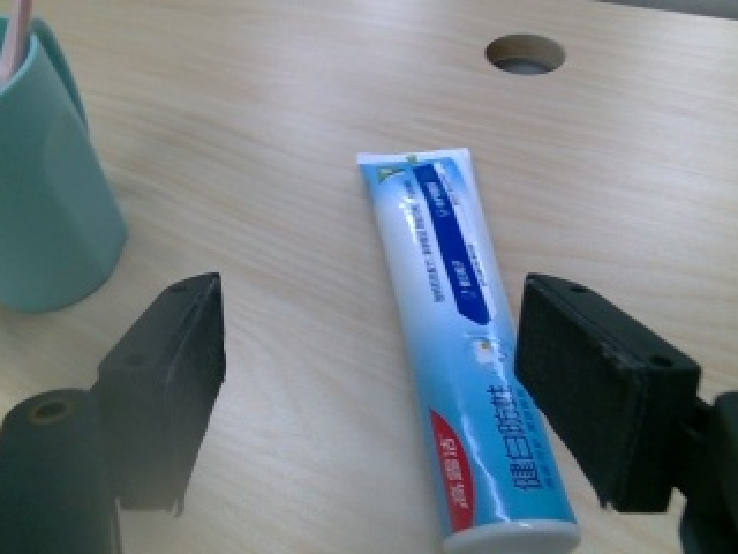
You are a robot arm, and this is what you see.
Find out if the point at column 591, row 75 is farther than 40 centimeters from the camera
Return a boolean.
false
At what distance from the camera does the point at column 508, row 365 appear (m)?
I'd say 0.164 meters.
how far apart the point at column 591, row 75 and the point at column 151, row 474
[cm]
33.1 centimeters
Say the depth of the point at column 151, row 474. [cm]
Around 6.3 centimeters.
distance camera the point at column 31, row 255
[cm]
Looks like 18.8 centimeters.
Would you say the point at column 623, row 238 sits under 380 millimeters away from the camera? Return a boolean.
true
